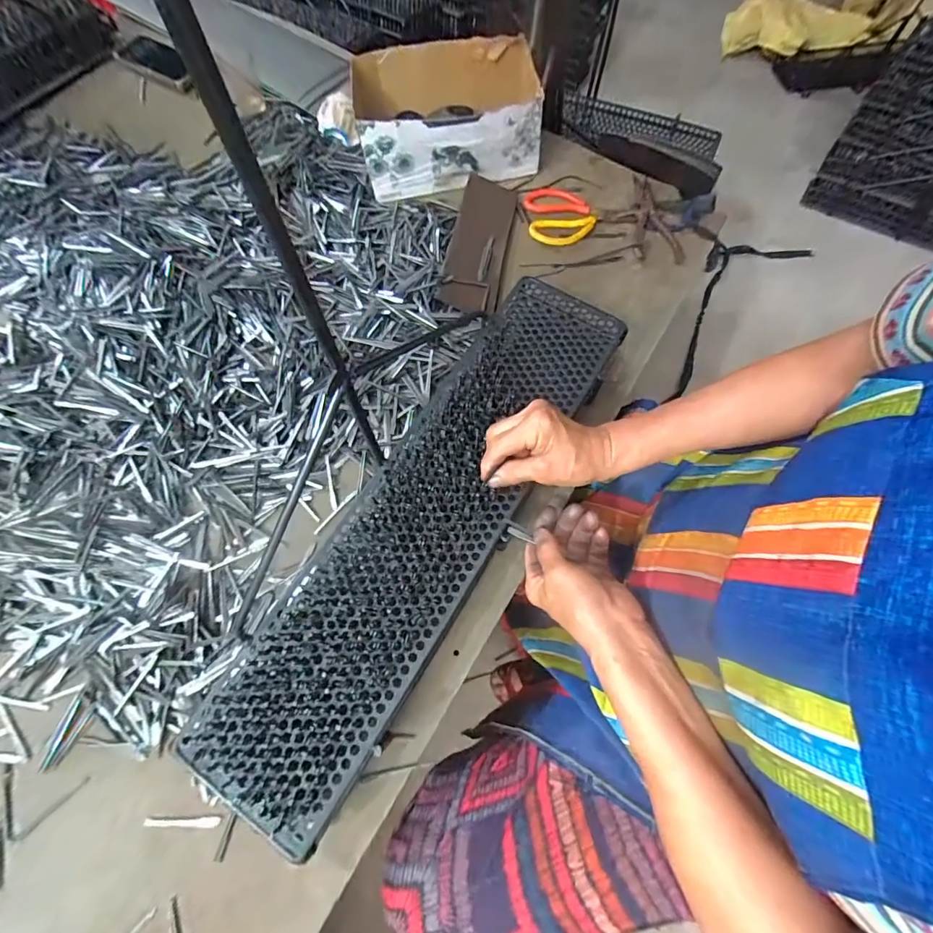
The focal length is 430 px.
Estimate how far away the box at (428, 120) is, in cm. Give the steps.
Opposite edges: (354, 113), (542, 113)
Actual size ≈ 31.0 cm
Apparent size = 542 - 354 = 188 px
Distance = focal length * actual size / apparent size = 430 * 31.0 / 188 = 70.9 cm
